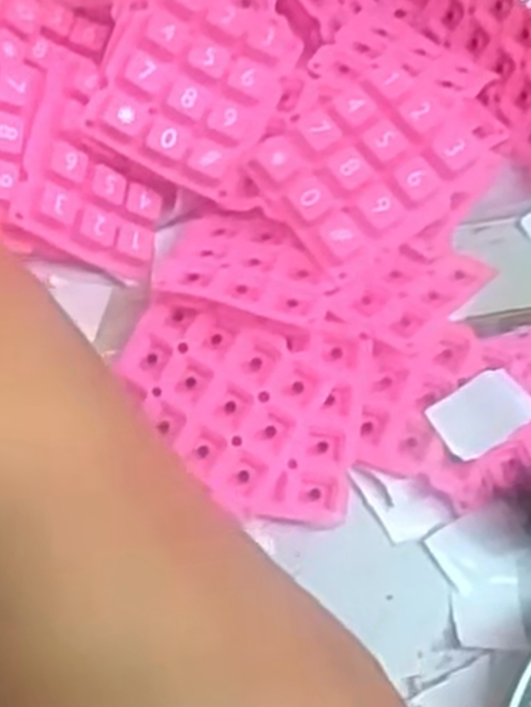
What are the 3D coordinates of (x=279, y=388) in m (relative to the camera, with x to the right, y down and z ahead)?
(0.004, 0.010, 0.321)

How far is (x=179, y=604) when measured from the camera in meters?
0.181

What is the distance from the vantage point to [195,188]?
0.339 metres

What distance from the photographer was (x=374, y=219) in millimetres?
320

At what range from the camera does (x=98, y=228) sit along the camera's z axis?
337 mm

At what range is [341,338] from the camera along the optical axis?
327mm

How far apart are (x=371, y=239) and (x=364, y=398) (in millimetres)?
48

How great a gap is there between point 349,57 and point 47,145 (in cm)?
10.0

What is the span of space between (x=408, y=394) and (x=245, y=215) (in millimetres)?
75

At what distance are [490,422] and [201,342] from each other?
0.089 metres

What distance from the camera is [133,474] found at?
189mm

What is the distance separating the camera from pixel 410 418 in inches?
13.07

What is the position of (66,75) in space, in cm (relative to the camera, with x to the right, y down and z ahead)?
(-6.1, -8.5, 34.1)

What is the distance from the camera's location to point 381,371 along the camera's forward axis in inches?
13.15

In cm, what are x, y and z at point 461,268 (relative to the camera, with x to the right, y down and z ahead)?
(6.2, -2.7, 34.5)

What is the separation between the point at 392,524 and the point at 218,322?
8.1 cm

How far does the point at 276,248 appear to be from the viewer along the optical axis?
333 millimetres
